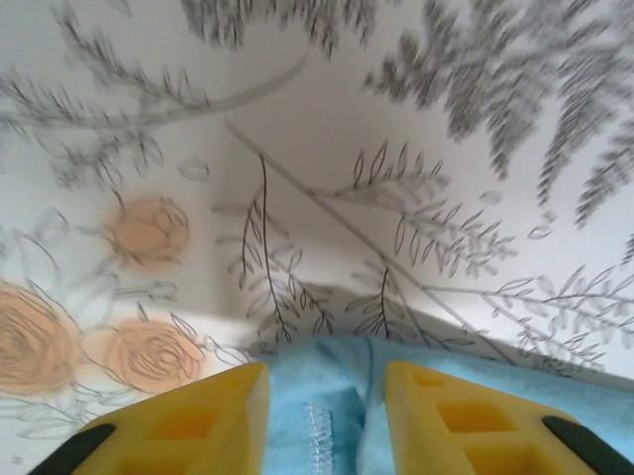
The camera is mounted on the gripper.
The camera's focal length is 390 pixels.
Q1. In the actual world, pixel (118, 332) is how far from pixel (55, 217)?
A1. approximately 3.5 centimeters

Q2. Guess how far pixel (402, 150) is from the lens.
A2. approximately 9.0 centimeters

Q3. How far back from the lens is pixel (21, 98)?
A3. approximately 8.5 centimeters

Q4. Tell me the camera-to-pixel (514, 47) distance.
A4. approximately 8.2 centimeters

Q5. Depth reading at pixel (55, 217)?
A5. approximately 9.5 centimeters

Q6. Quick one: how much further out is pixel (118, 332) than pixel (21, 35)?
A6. approximately 2.7 centimeters

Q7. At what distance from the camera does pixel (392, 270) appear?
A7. approximately 10.1 centimeters

